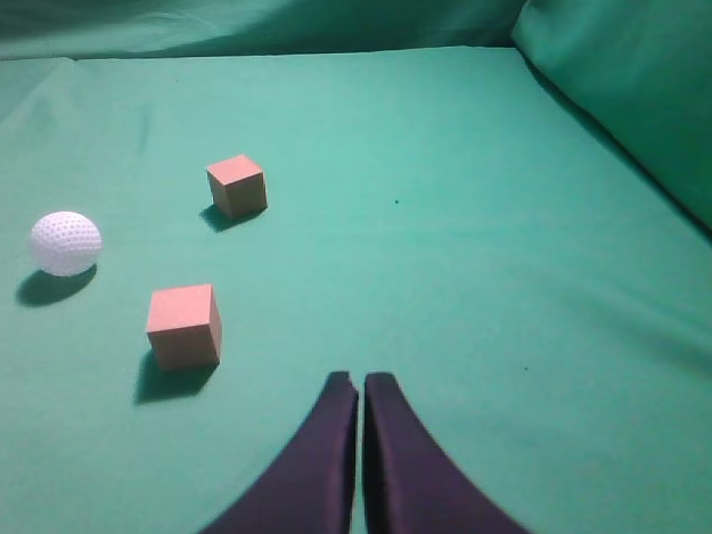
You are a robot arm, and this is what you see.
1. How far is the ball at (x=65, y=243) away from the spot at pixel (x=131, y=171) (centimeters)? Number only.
12.5
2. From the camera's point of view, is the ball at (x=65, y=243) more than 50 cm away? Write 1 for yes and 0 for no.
0
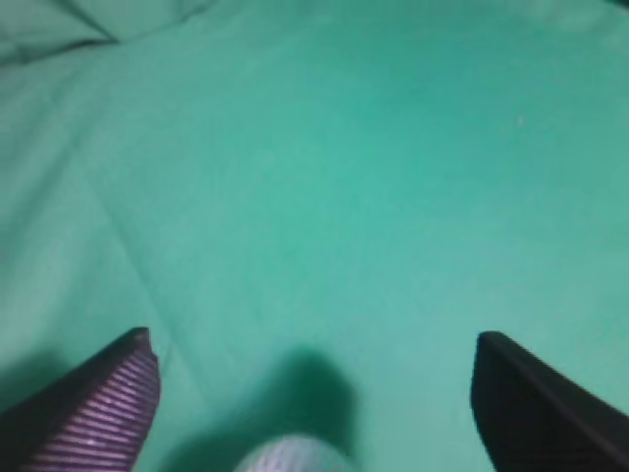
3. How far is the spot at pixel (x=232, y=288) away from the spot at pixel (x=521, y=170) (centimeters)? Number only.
17.9
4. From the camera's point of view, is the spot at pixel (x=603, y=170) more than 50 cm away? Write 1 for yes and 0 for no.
0
